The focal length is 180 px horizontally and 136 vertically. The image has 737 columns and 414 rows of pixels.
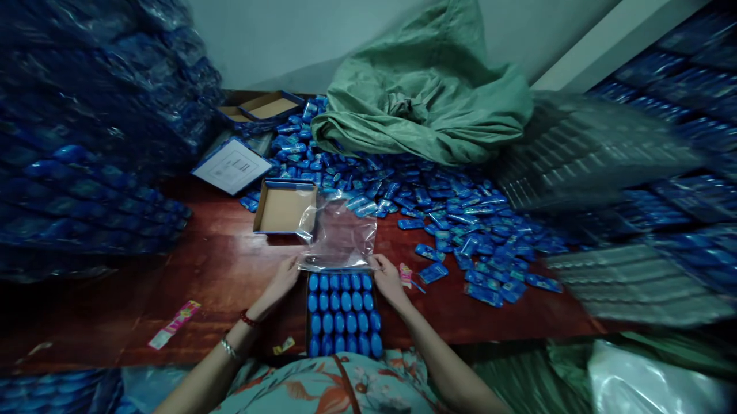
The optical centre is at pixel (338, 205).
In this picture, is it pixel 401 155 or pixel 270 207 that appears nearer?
pixel 270 207

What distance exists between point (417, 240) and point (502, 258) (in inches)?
7.29

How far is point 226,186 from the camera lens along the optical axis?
0.51 metres

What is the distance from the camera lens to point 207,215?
0.50 meters

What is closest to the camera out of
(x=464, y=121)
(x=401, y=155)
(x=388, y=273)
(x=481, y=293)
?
(x=388, y=273)

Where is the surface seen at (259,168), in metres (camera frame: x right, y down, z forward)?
(-0.211, -0.132, 0.486)

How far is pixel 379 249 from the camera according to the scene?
467 millimetres

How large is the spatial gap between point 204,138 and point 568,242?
3.539 feet

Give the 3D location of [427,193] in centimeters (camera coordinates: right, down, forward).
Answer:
(25.2, -4.4, 51.0)

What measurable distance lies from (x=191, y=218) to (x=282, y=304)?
377mm

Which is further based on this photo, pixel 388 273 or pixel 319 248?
pixel 319 248

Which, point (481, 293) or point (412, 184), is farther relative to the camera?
point (412, 184)

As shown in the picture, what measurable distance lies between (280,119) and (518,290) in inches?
33.65

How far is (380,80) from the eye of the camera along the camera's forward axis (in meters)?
0.47

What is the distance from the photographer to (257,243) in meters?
0.46

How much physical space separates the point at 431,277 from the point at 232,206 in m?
0.57

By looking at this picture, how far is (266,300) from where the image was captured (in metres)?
0.30

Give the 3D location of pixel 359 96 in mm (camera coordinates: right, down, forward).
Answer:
(49, -332, 415)

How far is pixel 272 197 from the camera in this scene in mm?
475

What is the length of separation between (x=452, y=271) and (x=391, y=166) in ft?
1.34

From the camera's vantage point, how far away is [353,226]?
45.4cm

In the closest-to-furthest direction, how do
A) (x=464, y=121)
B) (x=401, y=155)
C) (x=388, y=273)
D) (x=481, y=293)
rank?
(x=388, y=273) → (x=481, y=293) → (x=464, y=121) → (x=401, y=155)

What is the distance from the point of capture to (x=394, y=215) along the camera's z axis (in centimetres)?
53.3
